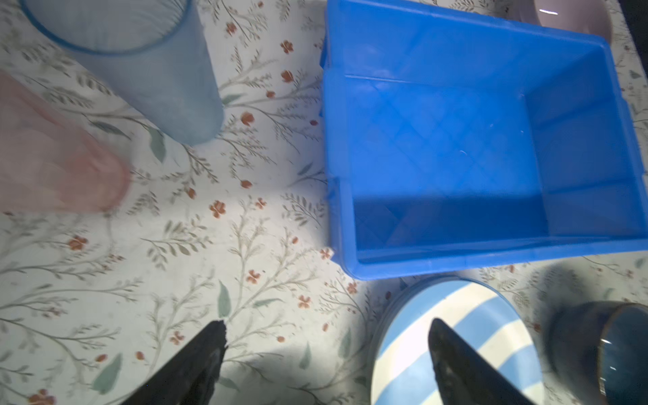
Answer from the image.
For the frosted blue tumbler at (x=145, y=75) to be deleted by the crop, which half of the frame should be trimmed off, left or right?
left
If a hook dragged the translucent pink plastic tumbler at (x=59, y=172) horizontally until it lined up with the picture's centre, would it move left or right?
right
